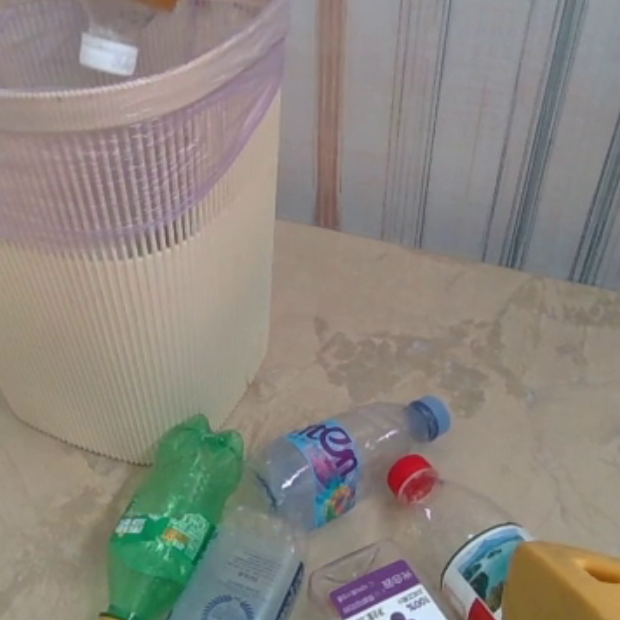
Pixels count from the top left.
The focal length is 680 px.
[request] relative to the blue-capped bottle near <317, 471>, is the green bottle near <162, 533> left or right in the picture?
[reply] left
[request] Is the blue-capped bottle near <317, 471> too wide to go between the gripper's fingers at their full opening of 80 millimeters?
[reply] no
[request] Which way across the photo must the blue-capped bottle near <317, 471> be dragged so that it reaches the bin near <93, 209>? Answer right or left.
[reply] left
[request] When the blue-capped bottle near <317, 471> is moved to the bin near <93, 209>, is the motion up or down in the image?
[reply] up
[request] Regarding the picture, is the green bottle near <162, 533> down or up from the bin near <93, 209>?
[reply] down
